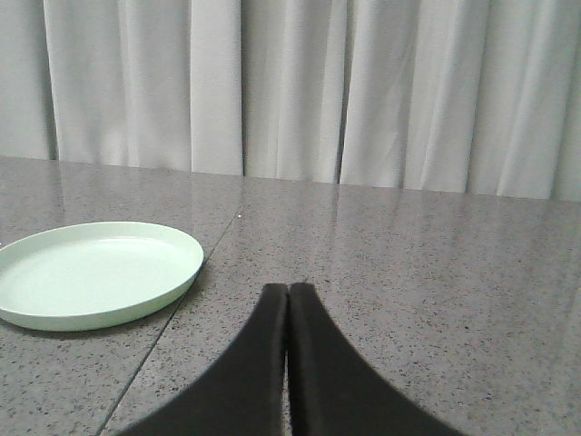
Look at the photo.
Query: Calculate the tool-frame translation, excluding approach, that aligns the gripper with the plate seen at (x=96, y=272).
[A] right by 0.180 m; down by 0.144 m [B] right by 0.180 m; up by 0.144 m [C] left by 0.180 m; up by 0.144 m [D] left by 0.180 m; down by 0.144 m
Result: D
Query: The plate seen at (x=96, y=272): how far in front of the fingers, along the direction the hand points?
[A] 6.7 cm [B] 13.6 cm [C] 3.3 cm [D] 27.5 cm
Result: D
